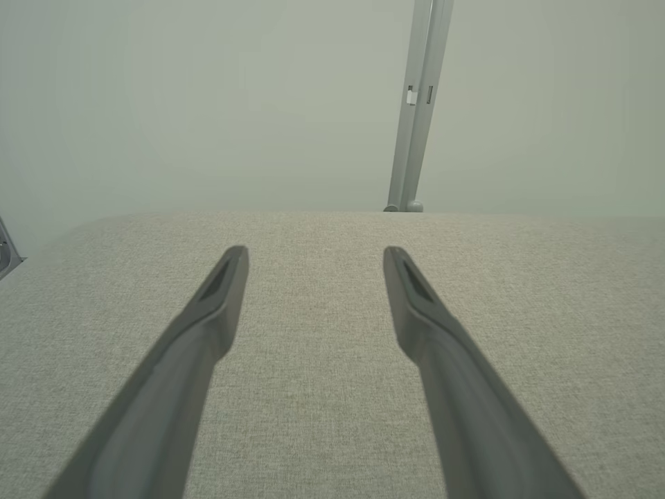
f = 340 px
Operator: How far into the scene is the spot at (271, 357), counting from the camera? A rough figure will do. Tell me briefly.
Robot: Roughly 261 millimeters.
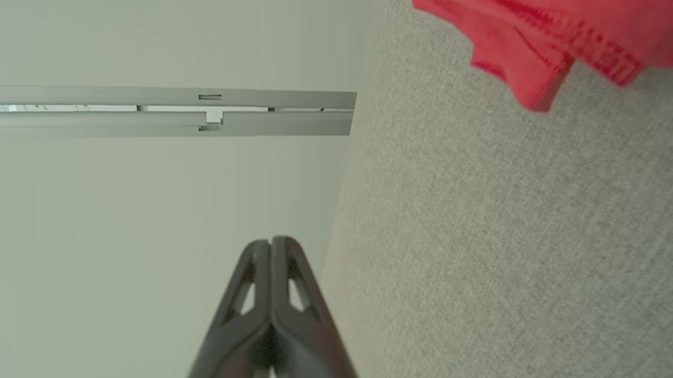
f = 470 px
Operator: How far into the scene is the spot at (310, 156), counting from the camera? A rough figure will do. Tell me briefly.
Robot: Roughly 800 millimeters.
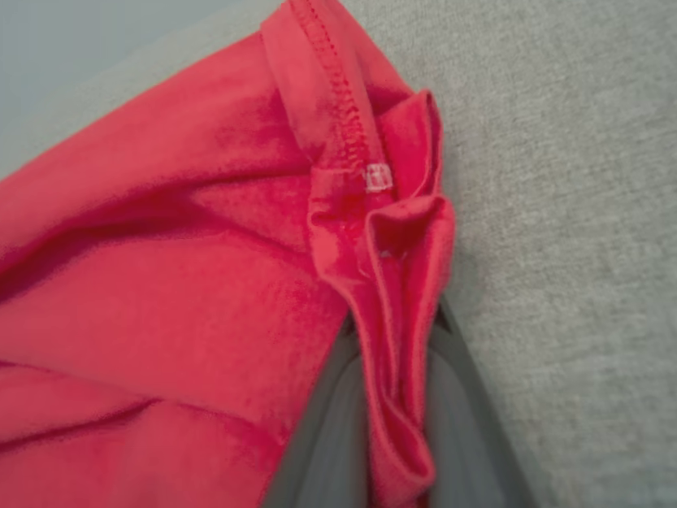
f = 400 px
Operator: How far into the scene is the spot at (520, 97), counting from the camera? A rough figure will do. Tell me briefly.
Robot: Roughly 104 millimeters.
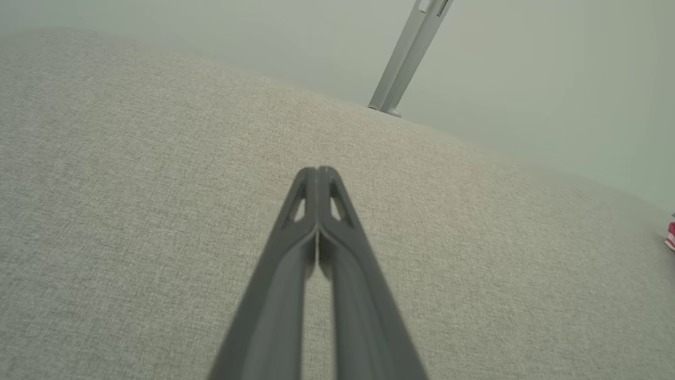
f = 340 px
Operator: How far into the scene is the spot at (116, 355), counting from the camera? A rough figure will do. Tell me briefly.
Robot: Roughly 165 millimeters.
